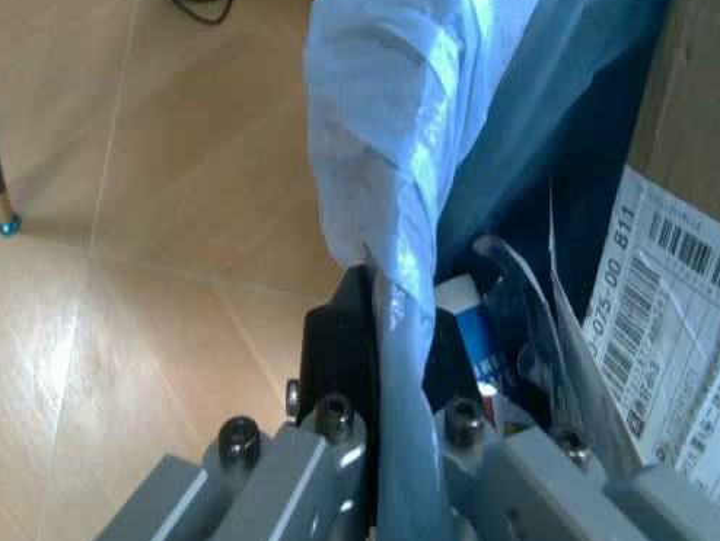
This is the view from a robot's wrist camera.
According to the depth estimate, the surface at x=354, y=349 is 11 centimetres from the camera.
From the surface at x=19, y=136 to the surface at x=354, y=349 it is 84 centimetres.
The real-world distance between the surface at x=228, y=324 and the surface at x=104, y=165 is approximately 28 centimetres.
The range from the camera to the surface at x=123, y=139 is 79 centimetres.
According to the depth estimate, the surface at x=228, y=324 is 80 centimetres from the camera.
